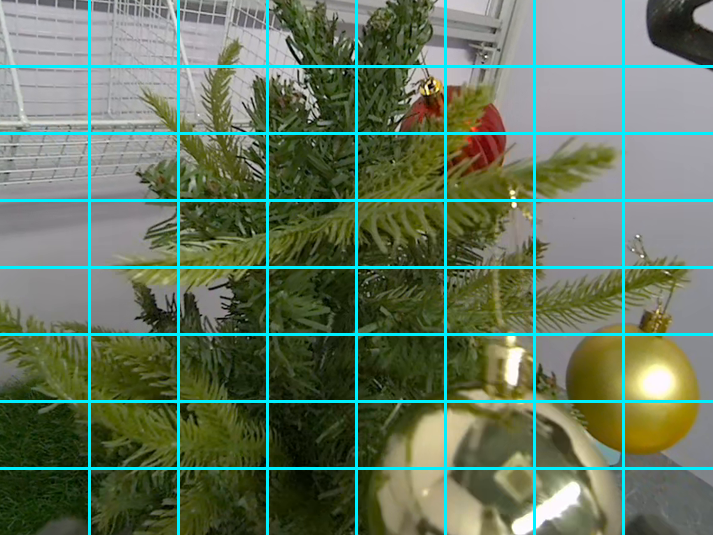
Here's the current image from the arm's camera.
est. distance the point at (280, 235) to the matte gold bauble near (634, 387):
18 cm
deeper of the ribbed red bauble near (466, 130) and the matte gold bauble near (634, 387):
the matte gold bauble
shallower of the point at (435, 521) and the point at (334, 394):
the point at (435, 521)
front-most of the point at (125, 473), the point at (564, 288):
the point at (125, 473)
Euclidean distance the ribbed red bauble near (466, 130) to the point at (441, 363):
9 cm
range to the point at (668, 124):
68 cm
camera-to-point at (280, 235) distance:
19 cm
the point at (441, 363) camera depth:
22 cm
